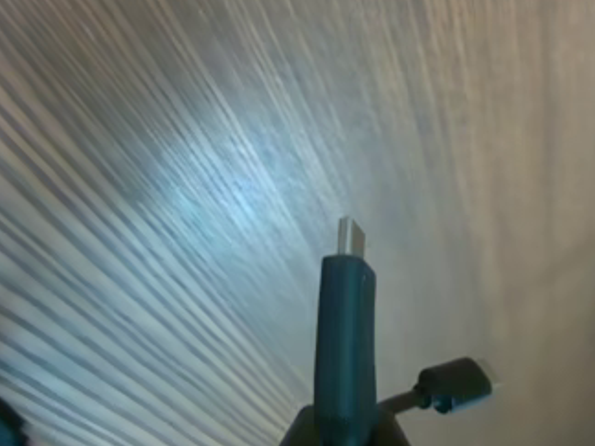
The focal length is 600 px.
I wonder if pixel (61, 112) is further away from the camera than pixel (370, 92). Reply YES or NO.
NO

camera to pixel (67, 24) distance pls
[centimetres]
16.7

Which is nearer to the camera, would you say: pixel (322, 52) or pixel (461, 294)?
pixel (322, 52)

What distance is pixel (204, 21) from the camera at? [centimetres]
18.3

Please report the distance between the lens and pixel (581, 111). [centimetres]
29.6

